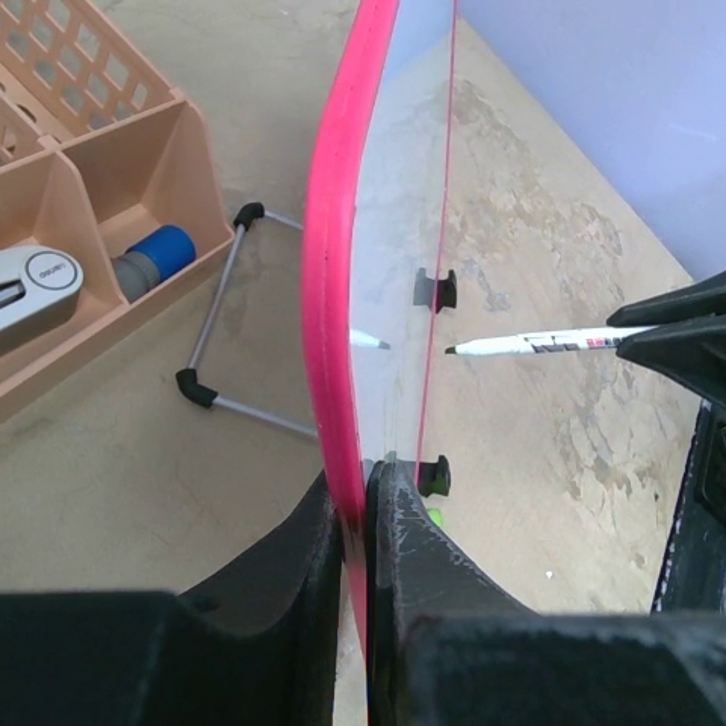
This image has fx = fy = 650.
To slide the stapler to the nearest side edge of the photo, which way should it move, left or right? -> Left.
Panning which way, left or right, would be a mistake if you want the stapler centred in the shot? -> Right.
